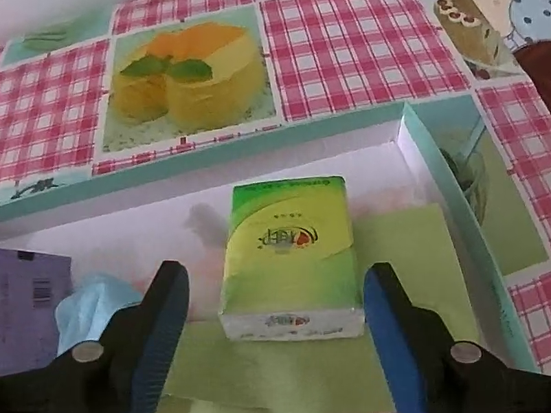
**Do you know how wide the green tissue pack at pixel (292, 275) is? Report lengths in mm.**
45 mm

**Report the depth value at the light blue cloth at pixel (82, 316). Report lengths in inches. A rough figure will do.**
6 in

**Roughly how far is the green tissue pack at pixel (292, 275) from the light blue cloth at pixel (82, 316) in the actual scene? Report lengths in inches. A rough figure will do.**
4 in

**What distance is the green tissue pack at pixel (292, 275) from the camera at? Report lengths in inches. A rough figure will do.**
5 in

